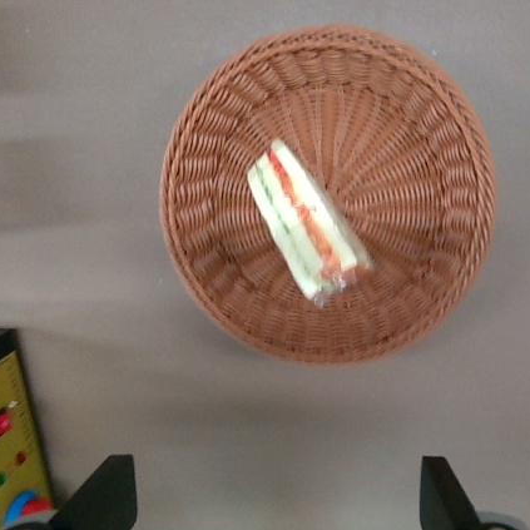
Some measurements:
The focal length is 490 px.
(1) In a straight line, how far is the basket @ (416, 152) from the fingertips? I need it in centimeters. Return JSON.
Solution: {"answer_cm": 35.6}
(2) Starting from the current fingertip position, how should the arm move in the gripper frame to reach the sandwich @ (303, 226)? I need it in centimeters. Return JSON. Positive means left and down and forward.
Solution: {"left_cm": -0.2, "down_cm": -7.8, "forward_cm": 24.0}
